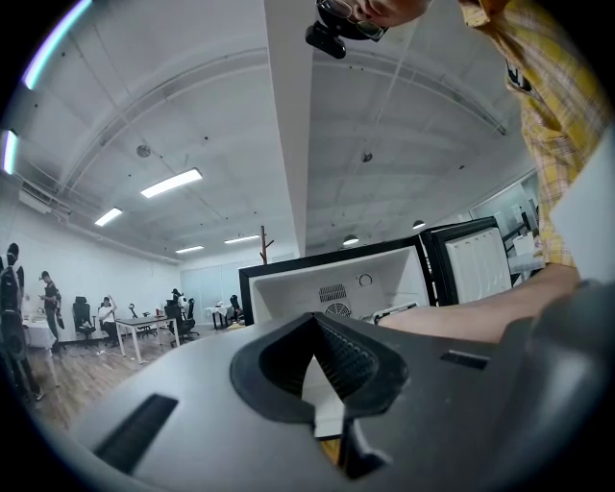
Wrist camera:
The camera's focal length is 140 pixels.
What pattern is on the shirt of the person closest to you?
Yellow plaid
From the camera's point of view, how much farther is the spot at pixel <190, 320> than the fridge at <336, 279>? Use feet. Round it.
8
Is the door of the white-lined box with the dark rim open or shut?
Open
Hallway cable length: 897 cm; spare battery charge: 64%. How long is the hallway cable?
The hallway cable is 897 cm long.
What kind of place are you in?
I'm in a large, bright indoor workspace with white walls, desks and office chairs.
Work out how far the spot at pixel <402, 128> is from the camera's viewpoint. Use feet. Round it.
7
